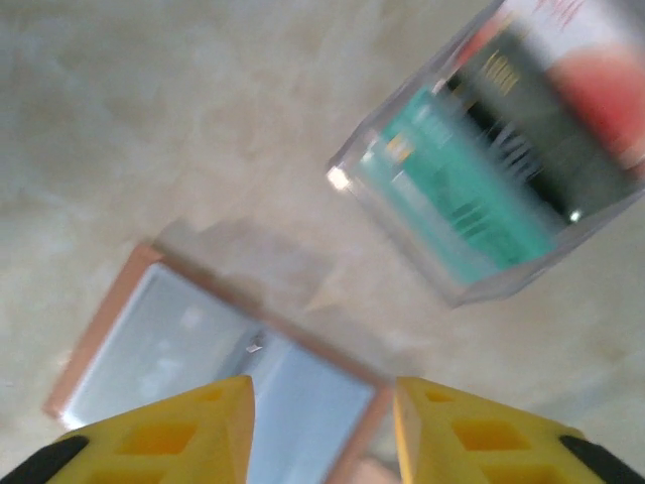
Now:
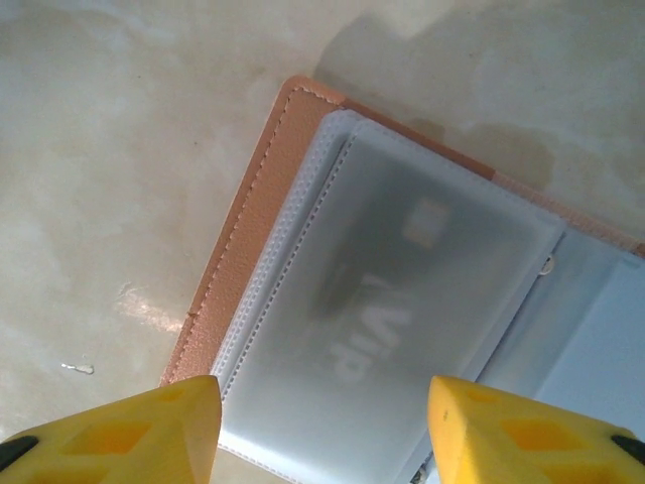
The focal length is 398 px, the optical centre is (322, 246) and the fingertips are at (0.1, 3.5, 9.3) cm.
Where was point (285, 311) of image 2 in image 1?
[119, 357]
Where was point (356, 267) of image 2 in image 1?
[156, 338]
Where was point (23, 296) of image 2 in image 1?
out of view
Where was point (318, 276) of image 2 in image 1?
[137, 341]
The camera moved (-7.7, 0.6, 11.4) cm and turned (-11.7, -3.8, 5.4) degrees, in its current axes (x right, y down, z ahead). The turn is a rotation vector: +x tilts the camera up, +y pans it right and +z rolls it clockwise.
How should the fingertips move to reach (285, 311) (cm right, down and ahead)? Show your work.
Match in image 1: (119, 357)
Lens distortion: small
Without the rotation = (119, 357) rotated by (11.7, 3.8, -5.4) degrees = (165, 287)
Shift in x = 165 - 285 = -120 px
Pixels from centre = 165 - 322 = -157 px
Depth = (focal length * move right - pixels from centre * move ahead) / shift = (398 * (-7.7) - (-157) * 11.4) / (-120) = (-3064.6 - (-1789.8)) / (-120) = -1274.8 / (-120) = 10.6 cm
Right of the camera = (x - centre x) * depth / focal length = (285 - 322) * 10.6 / 398 = -1.0 cm
Down from the camera = (y - centre y) * depth / focal length = (311 - 246) * 10.6 / 398 = 1.7 cm
Offset = (right, down, depth) - fingertips = (-1.0, 1.7, 10.6) - (0.1, 3.5, 9.3) = (-1.1, -1.8, 1.3) cm
Would closing now pinch that exact spot? no
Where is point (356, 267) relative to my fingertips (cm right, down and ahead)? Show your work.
Match in image 1: (156, 338)
Lens distortion: small
Without the rotation = (156, 338) rotated by (11.7, 3.8, -5.4) degrees = (196, 267)
Shift in x = 196 - 356 = -160 px
Pixels from centre = 196 - 322 = -126 px
Depth = (focal length * move right - pixels from centre * move ahead) / shift = (398 * (-7.7) - (-126) * 11.4) / (-160) = (-3064.6 - (-1436.4)) / (-160) = -1628.2 / (-160) = 10.2 cm
Right of the camera = (x - centre x) * depth / focal length = (356 - 322) * 10.2 / 398 = 0.9 cm
Down from the camera = (y - centre y) * depth / focal length = (267 - 246) * 10.2 / 398 = 0.5 cm
Offset = (right, down, depth) - fingertips = (0.9, 0.5, 10.2) - (0.1, 3.5, 9.3) = (0.8, -3.0, 0.9) cm
Would closing now pinch that exact spot? no
